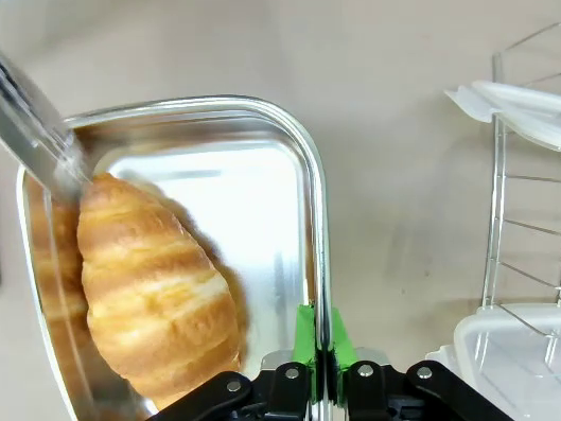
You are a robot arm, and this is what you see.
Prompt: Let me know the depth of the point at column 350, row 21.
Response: 11.8 in

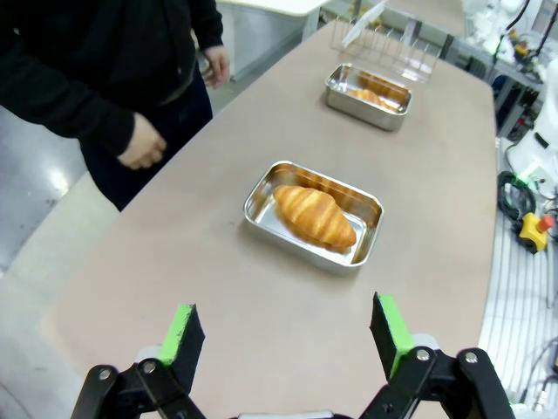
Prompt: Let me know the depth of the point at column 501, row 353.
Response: 19.9 in

